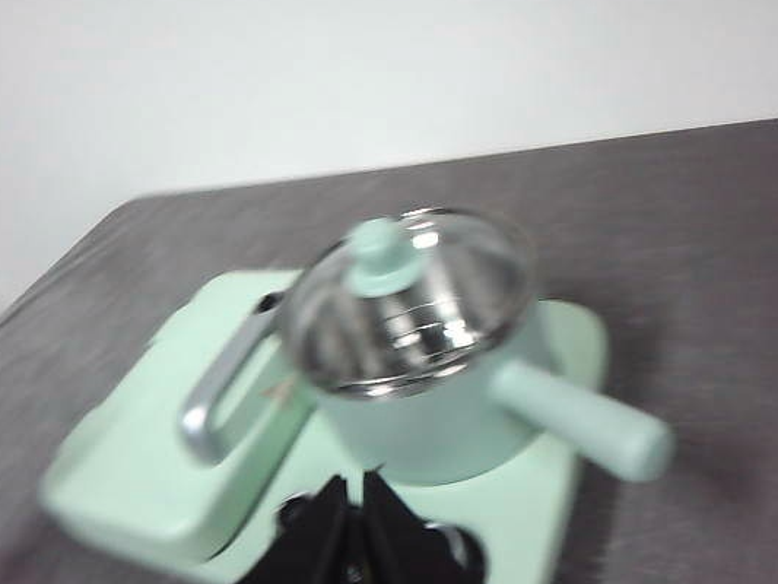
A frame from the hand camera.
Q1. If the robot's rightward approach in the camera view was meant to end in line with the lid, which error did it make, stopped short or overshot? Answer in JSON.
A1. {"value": "stopped short"}

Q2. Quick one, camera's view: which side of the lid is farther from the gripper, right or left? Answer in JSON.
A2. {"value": "right"}

